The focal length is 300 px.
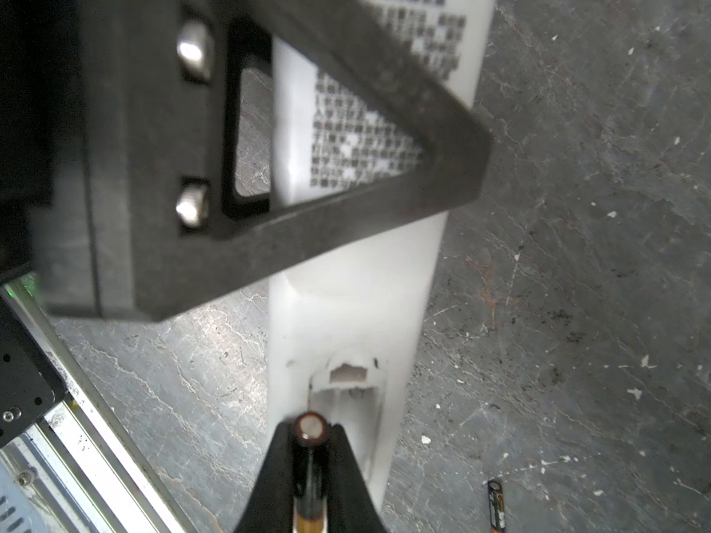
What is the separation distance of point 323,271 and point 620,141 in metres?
0.292

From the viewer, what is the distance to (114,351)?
217 mm

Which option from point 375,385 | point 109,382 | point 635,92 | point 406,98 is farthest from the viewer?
point 635,92

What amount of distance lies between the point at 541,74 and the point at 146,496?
44.5 centimetres

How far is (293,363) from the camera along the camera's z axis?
8.4 centimetres

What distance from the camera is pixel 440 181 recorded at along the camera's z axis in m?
0.069

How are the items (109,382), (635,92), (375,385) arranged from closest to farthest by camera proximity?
(375,385) < (109,382) < (635,92)

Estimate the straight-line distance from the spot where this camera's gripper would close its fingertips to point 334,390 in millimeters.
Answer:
16

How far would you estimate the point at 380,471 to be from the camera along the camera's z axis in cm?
10.8

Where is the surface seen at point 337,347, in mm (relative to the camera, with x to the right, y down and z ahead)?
(-6, 22, 86)

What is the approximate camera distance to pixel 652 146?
0.866 ft

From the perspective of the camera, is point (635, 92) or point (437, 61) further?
point (635, 92)

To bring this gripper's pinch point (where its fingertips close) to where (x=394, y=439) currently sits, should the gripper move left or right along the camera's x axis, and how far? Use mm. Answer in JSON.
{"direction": "right", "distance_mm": 27}

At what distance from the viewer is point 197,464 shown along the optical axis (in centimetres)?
22.9

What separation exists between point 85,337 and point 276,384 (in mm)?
235

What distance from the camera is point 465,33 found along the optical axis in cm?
6.7

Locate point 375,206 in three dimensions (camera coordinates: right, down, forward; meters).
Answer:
(0.004, -0.012, 0.065)

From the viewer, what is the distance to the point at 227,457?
23.2 cm

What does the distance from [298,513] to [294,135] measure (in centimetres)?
7.4

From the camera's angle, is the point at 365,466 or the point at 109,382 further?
the point at 109,382

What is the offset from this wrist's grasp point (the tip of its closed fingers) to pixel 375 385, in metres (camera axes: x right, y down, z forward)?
(0.020, -0.016, 0.002)

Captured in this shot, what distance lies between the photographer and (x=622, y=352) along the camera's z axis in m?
0.269

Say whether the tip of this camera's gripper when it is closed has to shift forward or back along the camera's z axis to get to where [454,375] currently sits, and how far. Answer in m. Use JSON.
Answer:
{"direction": "forward", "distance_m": 0.159}

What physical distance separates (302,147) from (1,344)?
1.016 feet

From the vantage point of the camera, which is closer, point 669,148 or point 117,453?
point 117,453

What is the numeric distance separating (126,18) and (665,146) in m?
0.353

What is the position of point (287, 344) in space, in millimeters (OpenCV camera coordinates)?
(-20, 21, 82)
